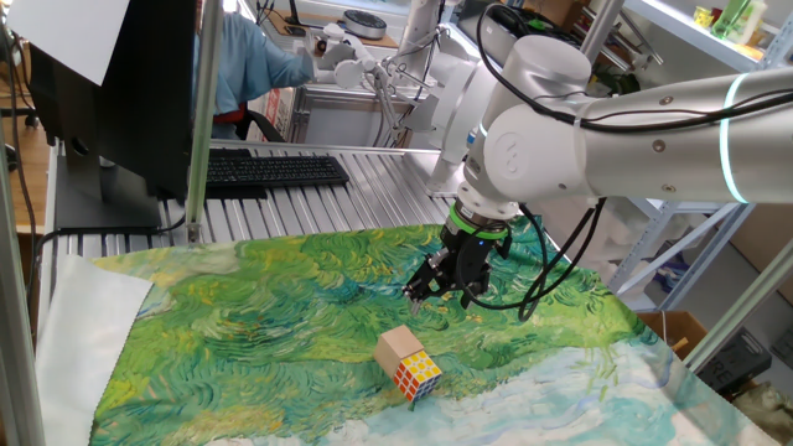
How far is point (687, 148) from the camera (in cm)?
42.5
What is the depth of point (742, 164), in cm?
39.9
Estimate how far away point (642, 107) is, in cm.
45.9
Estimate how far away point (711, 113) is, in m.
0.41
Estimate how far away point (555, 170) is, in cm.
52.0
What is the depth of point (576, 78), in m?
0.62
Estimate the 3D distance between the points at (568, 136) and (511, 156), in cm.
6.5
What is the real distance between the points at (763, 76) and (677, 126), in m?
0.06
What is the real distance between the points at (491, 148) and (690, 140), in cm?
19.6
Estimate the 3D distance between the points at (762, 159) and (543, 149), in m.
0.18
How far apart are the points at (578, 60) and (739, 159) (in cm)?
27.2
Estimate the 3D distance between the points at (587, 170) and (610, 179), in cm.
2.1
